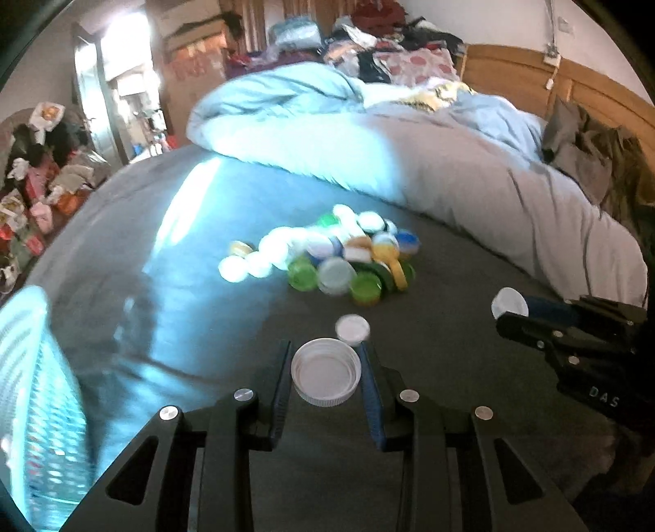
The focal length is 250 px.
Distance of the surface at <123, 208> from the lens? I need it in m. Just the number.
0.49
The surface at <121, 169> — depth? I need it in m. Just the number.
0.83
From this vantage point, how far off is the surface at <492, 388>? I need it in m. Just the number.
0.18
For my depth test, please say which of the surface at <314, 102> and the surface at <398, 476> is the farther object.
surface at <314, 102>
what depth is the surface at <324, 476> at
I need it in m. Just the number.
0.14
